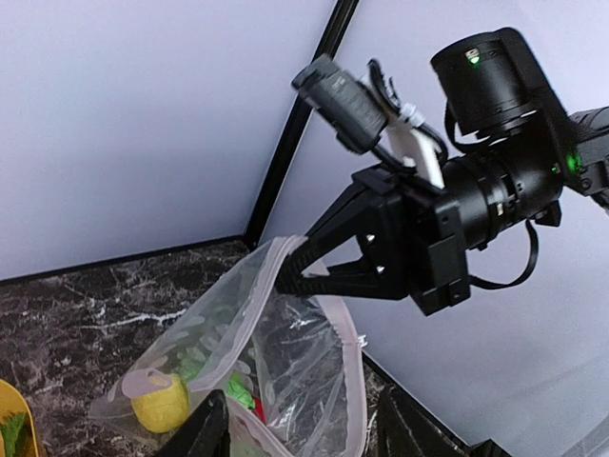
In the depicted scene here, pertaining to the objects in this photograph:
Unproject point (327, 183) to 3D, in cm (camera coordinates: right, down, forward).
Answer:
(6.5, -9.5, 66.8)

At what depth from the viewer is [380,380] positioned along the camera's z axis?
544mm

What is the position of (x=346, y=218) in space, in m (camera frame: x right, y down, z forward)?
(0.027, -0.006, 0.177)

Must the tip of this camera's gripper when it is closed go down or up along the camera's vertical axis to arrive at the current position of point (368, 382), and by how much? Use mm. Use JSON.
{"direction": "down", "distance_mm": 219}

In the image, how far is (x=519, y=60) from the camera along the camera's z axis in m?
0.154

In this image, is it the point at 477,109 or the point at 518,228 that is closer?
the point at 477,109

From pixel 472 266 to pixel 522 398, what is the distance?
0.275 metres

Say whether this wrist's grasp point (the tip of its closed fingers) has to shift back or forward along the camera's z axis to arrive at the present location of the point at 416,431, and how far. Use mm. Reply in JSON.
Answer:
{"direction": "back", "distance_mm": 27}

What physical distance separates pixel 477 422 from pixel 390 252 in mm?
574

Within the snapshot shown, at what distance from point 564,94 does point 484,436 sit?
63.3 centimetres

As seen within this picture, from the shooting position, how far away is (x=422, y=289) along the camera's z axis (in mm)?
162

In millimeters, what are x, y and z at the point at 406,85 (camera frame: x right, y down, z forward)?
(201, -263, 534)

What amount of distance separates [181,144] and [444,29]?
51.5 centimetres

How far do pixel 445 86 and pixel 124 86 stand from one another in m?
0.432

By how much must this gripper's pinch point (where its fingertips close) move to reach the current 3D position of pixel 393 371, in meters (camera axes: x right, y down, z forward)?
(0.202, 0.245, 0.531)

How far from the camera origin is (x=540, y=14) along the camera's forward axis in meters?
0.339

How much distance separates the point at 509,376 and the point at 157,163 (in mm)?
731

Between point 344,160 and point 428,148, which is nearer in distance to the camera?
point 428,148

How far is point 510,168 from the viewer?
16.9 centimetres

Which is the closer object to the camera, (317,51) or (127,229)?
(127,229)

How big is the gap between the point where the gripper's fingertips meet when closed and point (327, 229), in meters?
0.106

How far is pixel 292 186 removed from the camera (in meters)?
0.730

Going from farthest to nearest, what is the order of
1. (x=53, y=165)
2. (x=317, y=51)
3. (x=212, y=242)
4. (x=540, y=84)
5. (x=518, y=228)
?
(x=212, y=242) > (x=317, y=51) > (x=518, y=228) > (x=53, y=165) > (x=540, y=84)

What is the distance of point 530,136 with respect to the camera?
0.173m

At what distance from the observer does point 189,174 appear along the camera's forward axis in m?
0.591

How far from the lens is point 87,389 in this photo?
1.081 ft

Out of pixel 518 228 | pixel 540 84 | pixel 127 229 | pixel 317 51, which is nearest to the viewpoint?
pixel 540 84
